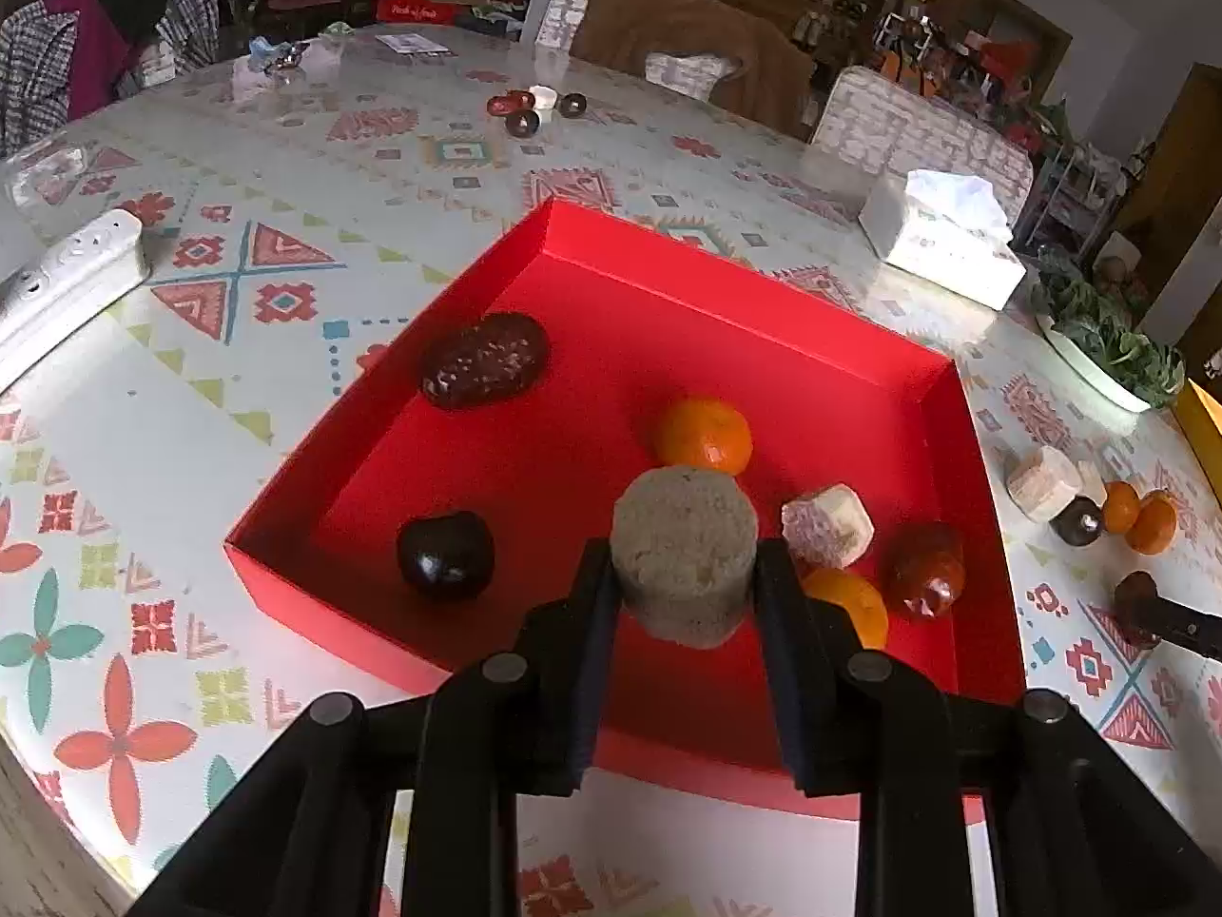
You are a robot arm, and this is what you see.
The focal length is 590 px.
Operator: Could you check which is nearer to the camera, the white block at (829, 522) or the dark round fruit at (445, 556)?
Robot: dark round fruit
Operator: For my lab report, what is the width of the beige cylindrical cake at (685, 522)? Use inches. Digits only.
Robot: 1.1
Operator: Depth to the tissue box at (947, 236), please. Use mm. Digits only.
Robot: 442
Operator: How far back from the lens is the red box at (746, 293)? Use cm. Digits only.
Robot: 29.7
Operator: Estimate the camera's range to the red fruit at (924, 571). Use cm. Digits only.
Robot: 19.1
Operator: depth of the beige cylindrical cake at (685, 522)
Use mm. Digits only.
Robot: 114
